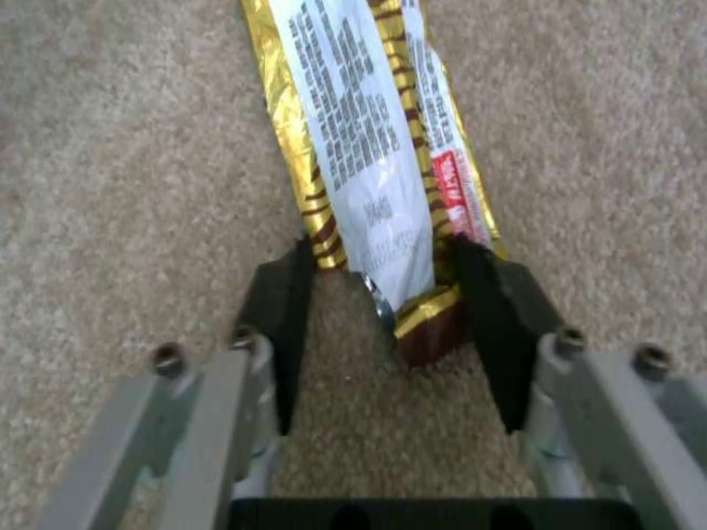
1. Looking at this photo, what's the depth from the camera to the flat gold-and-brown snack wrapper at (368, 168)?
116 millimetres
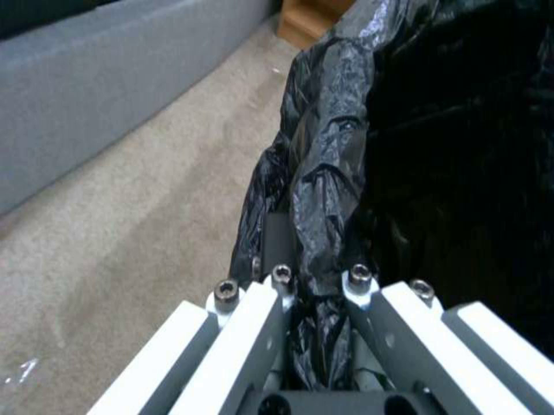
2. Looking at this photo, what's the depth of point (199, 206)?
548 millimetres
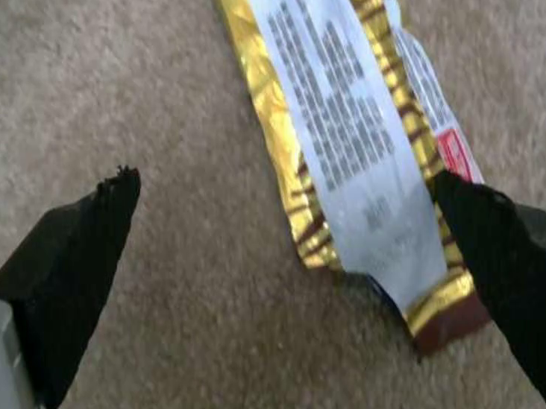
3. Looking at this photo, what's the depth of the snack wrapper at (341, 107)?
134 millimetres
